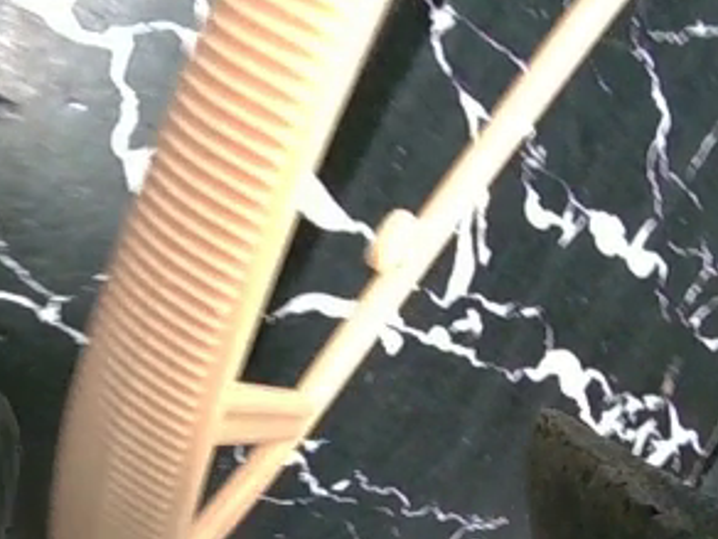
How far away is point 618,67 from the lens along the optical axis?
8.58 inches

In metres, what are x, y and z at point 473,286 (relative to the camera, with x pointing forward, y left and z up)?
(0.207, -0.024, -0.004)

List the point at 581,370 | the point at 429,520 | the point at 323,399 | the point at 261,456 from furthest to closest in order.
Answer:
the point at 581,370 > the point at 429,520 > the point at 323,399 > the point at 261,456

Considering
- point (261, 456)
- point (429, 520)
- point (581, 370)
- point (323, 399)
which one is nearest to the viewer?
point (261, 456)

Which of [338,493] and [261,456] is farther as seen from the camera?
[338,493]

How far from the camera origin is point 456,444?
0.710 feet

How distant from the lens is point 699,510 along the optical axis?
105 mm

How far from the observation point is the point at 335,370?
0.186m

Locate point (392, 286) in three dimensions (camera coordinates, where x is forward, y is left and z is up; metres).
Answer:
(0.192, -0.006, -0.004)

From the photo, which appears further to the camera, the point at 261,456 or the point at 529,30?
the point at 529,30

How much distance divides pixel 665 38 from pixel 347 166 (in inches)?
3.59

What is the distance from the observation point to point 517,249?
0.213 m

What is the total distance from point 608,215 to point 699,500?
0.128 metres

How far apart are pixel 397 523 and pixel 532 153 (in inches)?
3.33

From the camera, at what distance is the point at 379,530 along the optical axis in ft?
0.683

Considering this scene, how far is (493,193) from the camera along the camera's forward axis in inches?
8.00

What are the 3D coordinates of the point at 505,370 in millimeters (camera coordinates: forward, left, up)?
(221, -33, -23)

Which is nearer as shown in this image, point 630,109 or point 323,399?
point 323,399

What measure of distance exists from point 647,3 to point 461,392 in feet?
0.309

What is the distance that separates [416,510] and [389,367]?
3.8cm

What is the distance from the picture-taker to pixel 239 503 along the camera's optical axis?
0.164 m

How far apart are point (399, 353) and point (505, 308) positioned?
31 millimetres

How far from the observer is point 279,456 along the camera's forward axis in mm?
174
